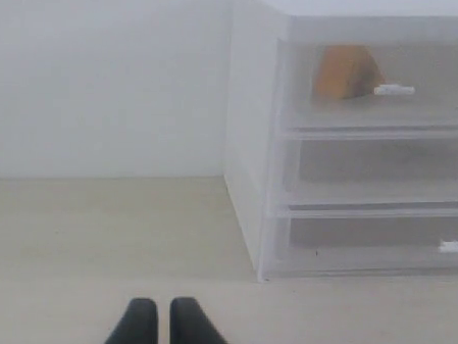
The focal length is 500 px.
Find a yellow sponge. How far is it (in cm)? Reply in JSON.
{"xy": [344, 71], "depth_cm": 40.5}
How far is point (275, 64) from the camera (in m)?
0.41
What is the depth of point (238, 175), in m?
0.59
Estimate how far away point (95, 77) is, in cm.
64.7
